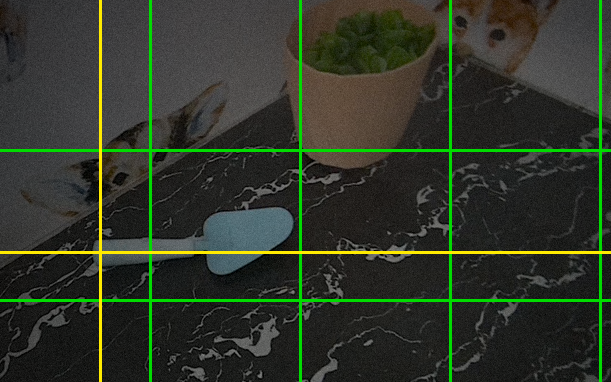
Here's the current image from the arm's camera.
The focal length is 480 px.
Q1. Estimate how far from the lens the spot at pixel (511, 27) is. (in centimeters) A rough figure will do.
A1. 66 cm

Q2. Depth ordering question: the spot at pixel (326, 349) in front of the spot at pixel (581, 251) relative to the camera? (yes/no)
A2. Yes

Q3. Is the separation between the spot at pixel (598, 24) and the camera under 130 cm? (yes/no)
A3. Yes

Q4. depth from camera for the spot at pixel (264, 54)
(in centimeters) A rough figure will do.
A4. 63 cm

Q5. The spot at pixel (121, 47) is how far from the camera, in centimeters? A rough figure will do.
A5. 48 cm

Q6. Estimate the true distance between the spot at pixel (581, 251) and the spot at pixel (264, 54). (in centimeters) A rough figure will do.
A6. 37 cm

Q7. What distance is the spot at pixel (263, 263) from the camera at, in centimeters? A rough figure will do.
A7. 46 cm

